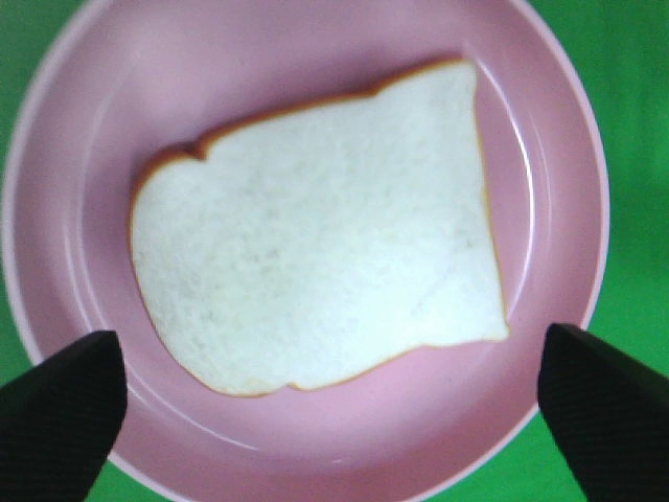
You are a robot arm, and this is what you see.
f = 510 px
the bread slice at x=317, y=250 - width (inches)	5.1
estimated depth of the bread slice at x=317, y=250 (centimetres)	18.6
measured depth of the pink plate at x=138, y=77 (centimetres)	17.1
